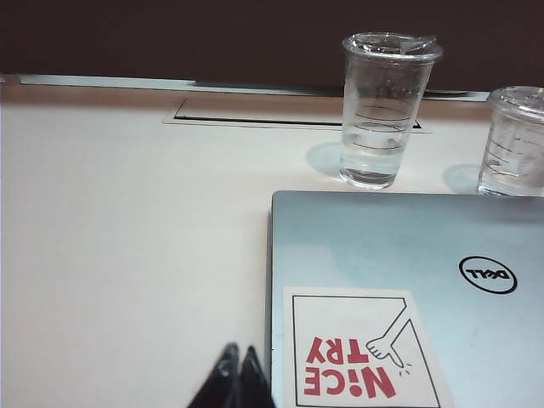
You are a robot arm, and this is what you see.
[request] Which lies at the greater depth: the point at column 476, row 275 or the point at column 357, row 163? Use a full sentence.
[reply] Of the point at column 476, row 275 and the point at column 357, row 163, the camera is farther from the point at column 357, row 163.
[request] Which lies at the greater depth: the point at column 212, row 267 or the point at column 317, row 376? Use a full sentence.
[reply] Of the point at column 212, row 267 and the point at column 317, row 376, the camera is farther from the point at column 212, row 267.
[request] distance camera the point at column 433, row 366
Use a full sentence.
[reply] The distance between the lens and the point at column 433, row 366 is 224 mm.
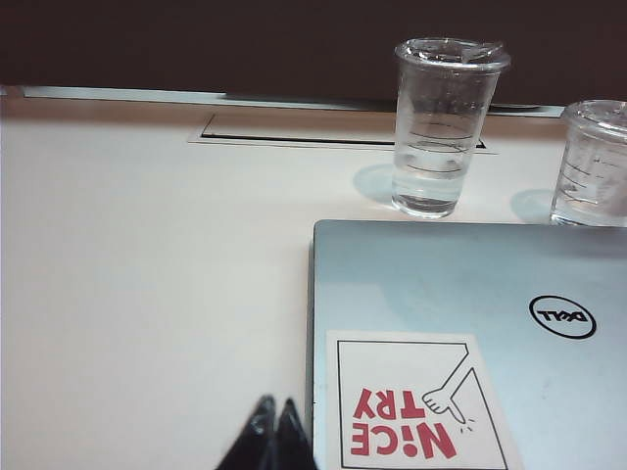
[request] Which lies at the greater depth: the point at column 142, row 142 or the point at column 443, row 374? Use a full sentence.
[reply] Of the point at column 142, row 142 and the point at column 443, row 374, the camera is farther from the point at column 142, row 142.
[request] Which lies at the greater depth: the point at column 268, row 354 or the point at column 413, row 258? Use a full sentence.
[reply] Of the point at column 268, row 354 and the point at column 413, row 258, the camera is farther from the point at column 413, row 258.
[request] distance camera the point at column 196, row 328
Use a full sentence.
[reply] The distance between the lens and the point at column 196, row 328 is 293 mm.
